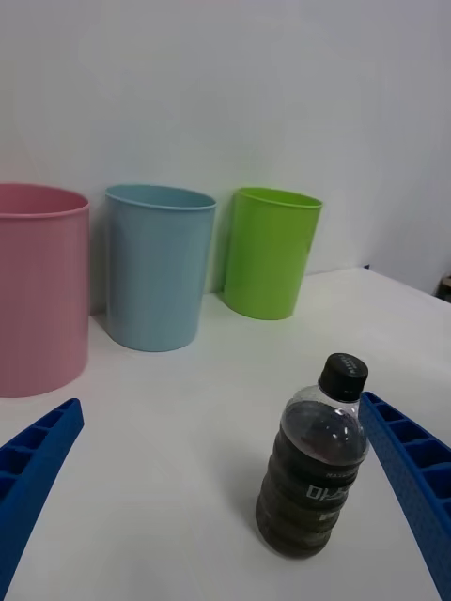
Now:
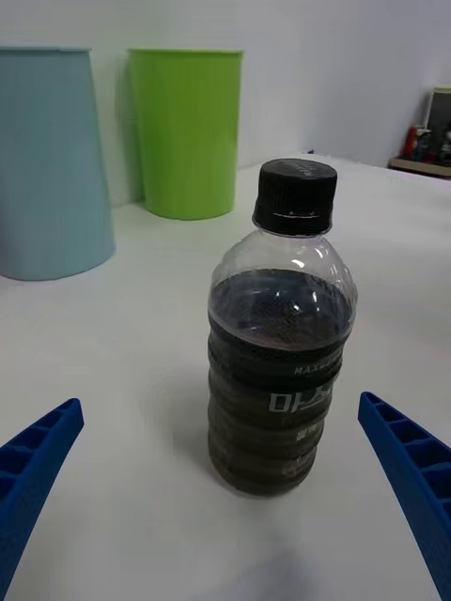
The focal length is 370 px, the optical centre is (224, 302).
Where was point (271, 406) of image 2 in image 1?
[308, 493]
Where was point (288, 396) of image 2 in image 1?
[320, 489]
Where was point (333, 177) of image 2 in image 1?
[365, 375]
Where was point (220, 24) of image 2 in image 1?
[308, 172]
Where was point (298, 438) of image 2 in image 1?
[320, 518]
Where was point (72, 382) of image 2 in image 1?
[163, 439]
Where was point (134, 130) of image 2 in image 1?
[227, 241]
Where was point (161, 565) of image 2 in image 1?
[217, 583]
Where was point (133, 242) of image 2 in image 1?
[212, 330]
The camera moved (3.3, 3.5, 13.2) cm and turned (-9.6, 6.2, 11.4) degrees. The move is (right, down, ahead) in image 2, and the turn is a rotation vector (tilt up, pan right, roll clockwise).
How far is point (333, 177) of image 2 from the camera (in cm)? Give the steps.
Same point in image 1: (365, 375)
Lens distortion: small
With the camera's turn undone = (365, 375) rotated by (9.6, -6.2, -11.4) degrees = (324, 287)
Parallax in y = 287 − 177 = 110 px
Pixels from centre = 287 − 302 = -15 px
Depth = (focal length × move down − pixels from centre × move ahead) / parallax = (370 × 3.5 − (-15) × 13.2) / 110 = (1295 − (-198)) / 110 = 1493 / 110 = 13.6 cm
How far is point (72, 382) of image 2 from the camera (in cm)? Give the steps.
Same point in image 1: (163, 439)
Lens distortion: small
With the camera's turn undone = (163, 439) rotated by (9.6, -6.2, -11.4) degrees = (147, 387)
Parallax in x = 147 − 72 = 75 px
Pixels from centre = 147 − 224 = -77 px
Depth = (focal length × move right − pixels from centre × move ahead) / parallax = (370 × 3.3 − (-77) × 13.2) / 75 = (1221 − (-1016.4)) / 75 = 2237.4 / 75 = 29.8 cm
